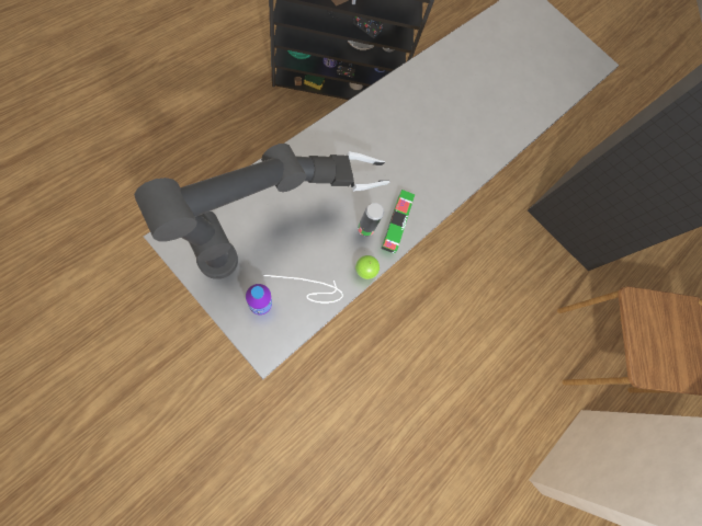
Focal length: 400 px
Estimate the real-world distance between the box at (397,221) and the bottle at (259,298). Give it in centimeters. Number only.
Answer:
48.6
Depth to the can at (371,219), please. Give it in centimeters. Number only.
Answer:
112.5
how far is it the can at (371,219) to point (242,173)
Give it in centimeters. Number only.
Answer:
38.1
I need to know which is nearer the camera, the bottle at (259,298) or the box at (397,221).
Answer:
bottle
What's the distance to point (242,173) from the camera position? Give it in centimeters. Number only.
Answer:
89.9
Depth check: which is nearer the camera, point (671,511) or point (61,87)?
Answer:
point (671,511)
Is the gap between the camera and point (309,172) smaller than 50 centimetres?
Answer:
No.
